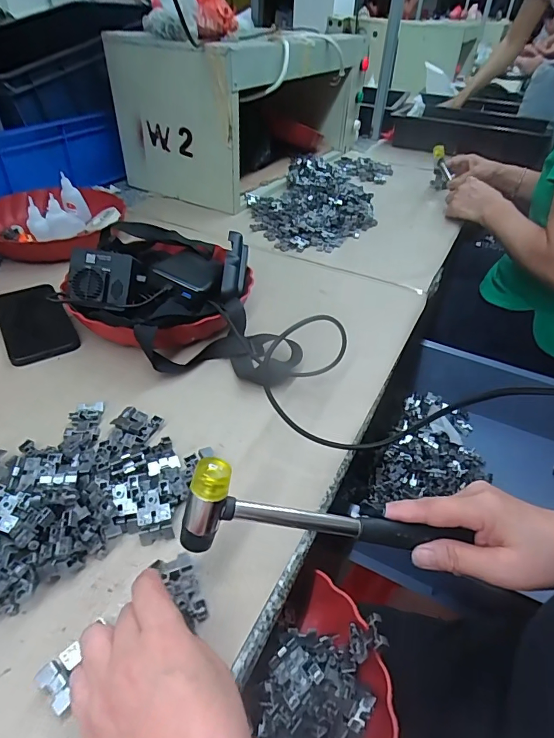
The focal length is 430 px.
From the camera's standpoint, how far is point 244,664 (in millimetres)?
289

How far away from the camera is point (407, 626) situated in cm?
42.0

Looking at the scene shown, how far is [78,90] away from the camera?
3.066 ft

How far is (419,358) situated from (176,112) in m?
0.685

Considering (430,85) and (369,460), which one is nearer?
(369,460)

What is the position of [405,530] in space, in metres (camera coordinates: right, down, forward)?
(0.091, 0.114, 0.303)

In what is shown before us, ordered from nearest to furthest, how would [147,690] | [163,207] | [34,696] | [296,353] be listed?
[147,690]
[34,696]
[296,353]
[163,207]

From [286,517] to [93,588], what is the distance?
0.522 ft

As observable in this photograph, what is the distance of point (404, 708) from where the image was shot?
0.327 meters

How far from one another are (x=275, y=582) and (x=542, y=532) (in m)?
0.191

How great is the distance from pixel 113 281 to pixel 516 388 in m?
0.703

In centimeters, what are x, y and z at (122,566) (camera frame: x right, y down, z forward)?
(-12.0, 15.3, 33.2)

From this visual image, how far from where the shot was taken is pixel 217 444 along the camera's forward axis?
0.428 metres

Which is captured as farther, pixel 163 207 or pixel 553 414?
pixel 163 207

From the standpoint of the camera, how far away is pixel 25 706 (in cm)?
26.4

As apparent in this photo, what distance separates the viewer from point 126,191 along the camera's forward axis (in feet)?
3.250

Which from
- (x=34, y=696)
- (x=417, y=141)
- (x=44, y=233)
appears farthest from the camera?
(x=417, y=141)

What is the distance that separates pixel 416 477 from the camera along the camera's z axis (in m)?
0.688

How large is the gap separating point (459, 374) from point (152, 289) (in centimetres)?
58.9

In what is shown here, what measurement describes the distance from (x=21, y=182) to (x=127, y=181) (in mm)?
240

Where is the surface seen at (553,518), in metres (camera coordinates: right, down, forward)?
(0.192, 0.104, 0.297)

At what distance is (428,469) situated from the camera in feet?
2.278

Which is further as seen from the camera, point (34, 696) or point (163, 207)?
point (163, 207)
